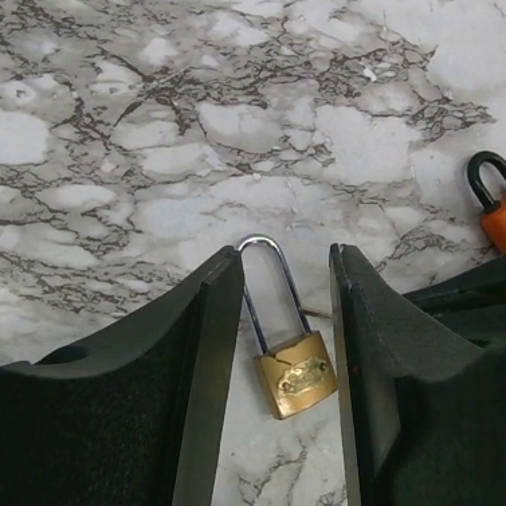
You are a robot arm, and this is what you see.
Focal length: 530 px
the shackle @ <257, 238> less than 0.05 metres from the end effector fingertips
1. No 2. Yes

1.

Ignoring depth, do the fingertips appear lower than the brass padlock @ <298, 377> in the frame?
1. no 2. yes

1.

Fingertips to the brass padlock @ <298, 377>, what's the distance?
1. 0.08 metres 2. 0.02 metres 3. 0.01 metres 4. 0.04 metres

1.

